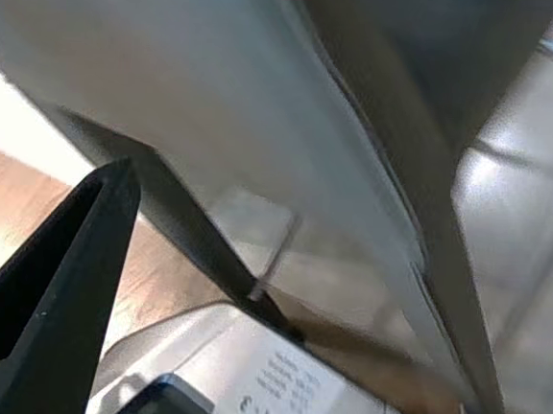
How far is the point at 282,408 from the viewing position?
22.39 inches

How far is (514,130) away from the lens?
34.46 inches

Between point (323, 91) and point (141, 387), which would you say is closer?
point (323, 91)

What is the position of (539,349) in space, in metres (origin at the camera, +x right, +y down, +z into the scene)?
(0.314, 0.170, 0.719)

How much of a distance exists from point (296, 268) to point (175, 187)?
31.3 cm

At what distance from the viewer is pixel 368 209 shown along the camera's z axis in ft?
0.917

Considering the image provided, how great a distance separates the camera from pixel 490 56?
0.954 feet

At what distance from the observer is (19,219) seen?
3.920 ft

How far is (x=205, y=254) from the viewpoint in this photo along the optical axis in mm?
720

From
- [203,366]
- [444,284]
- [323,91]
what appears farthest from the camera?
[203,366]

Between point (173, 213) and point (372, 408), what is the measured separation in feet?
0.905

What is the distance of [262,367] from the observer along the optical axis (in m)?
0.596

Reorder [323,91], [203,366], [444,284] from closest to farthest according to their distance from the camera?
[323,91], [444,284], [203,366]

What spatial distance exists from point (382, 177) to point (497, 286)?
0.591 m

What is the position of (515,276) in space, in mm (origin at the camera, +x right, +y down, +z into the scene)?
(306, 89, 774)

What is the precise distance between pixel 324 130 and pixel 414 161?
0.150ft

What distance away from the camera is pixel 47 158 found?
4.088 feet

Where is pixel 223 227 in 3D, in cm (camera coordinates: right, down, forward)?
(-8.2, 3.3, 100.1)

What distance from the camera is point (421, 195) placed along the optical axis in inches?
10.66

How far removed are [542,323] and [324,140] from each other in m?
0.601

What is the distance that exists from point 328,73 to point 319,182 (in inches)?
3.54

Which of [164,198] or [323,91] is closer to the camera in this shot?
[323,91]
